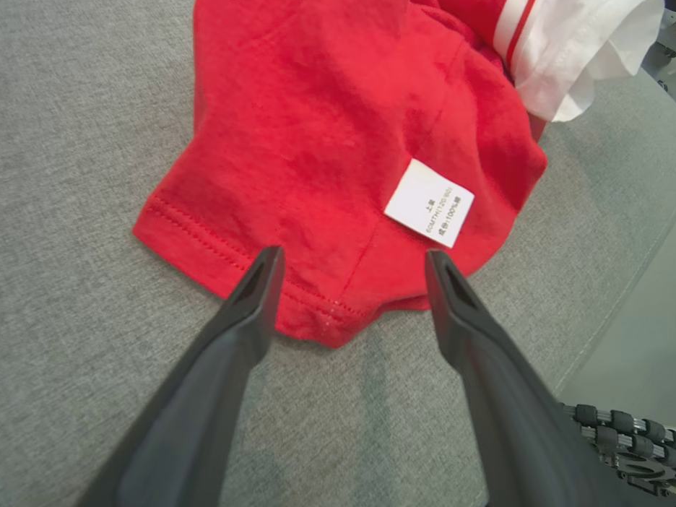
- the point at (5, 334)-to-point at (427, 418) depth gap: 42 mm
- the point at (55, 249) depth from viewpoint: 115 mm
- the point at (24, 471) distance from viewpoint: 96 mm
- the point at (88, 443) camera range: 103 mm
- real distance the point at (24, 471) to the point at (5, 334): 40 mm
